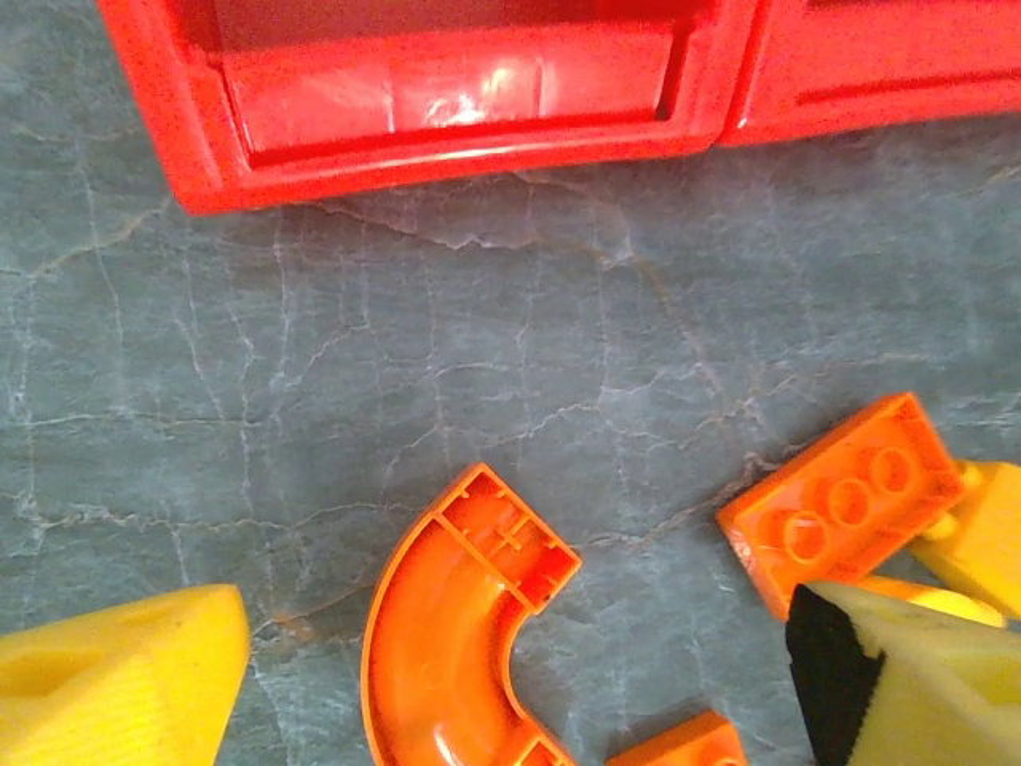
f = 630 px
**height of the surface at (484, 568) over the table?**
1.6 centimetres

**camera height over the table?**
15.4 centimetres

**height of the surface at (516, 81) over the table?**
4.0 centimetres

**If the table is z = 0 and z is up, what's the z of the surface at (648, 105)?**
3.6 centimetres

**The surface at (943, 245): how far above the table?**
0.0 centimetres

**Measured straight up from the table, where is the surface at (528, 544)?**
1.6 centimetres

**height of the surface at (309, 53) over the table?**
4.5 centimetres

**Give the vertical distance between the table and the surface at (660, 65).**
4.2 centimetres

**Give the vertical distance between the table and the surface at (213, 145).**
3.9 centimetres

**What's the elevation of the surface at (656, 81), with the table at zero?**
4.0 centimetres

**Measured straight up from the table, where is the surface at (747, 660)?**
0.0 centimetres

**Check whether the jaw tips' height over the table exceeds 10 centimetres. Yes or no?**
No

